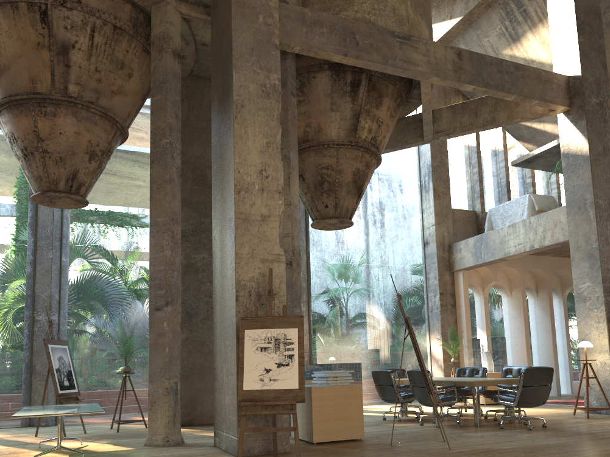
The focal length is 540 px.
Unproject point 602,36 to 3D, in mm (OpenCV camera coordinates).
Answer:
(5745, -3661, 10906)

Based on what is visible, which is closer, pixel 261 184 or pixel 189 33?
pixel 261 184

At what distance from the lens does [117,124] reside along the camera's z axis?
869cm

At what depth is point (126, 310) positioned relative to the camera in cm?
3835

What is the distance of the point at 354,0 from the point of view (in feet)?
30.1

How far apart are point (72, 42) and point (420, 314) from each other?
168ft

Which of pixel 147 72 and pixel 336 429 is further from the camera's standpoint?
pixel 147 72

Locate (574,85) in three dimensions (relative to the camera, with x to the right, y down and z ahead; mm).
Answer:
(5073, -2666, 10534)

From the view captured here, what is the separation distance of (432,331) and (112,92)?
9392 mm

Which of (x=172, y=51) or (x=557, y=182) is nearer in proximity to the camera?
(x=172, y=51)

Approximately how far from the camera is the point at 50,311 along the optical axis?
10.2m

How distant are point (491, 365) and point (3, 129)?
149ft

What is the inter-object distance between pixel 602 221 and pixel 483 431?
479 cm

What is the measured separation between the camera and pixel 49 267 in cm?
1044

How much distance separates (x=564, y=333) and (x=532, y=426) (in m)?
8.46

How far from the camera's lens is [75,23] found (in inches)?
310

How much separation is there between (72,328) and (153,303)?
37.3 meters

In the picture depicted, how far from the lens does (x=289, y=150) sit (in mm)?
8492

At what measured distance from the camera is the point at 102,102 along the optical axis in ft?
27.3

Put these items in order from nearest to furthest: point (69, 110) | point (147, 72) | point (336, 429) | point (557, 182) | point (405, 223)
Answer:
1. point (336, 429)
2. point (69, 110)
3. point (147, 72)
4. point (557, 182)
5. point (405, 223)

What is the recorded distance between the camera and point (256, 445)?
575cm

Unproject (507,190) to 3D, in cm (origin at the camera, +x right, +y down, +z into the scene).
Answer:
(564, -103, 1519)

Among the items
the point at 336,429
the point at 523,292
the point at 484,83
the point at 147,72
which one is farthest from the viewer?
the point at 523,292
